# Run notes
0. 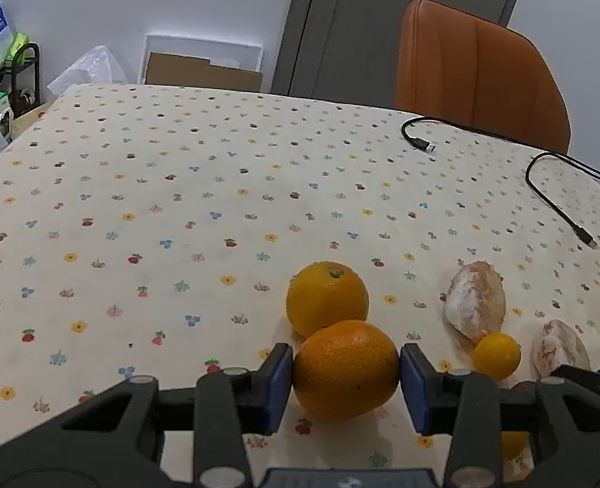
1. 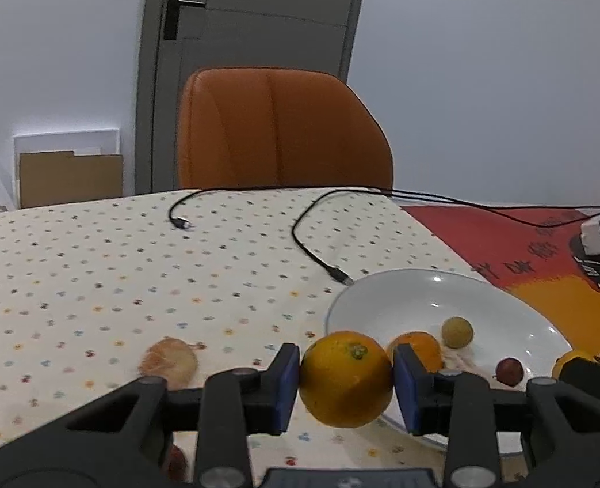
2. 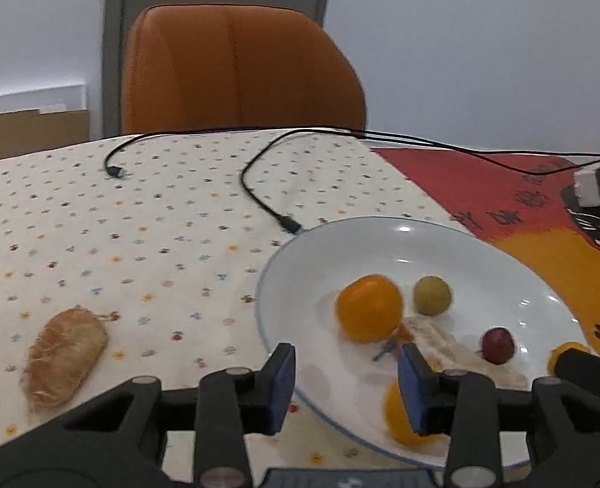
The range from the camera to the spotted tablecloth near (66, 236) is 31.1 cm.
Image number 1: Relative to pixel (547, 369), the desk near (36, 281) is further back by 6.0 cm.
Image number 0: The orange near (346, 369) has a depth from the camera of 13.6 cm.
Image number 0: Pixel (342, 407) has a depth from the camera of 13.8 cm.
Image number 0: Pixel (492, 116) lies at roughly 70.8 cm from the camera.
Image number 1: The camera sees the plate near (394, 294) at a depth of 36.6 cm.
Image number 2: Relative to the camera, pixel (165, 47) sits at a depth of 54.1 cm.
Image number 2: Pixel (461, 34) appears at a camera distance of 99.3 cm.
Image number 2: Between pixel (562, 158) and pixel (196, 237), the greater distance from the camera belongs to pixel (562, 158).
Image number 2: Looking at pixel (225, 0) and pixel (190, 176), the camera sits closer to pixel (190, 176).
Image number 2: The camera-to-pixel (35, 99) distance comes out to 132.5 cm.
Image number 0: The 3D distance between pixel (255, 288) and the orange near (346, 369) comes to 9.6 cm.
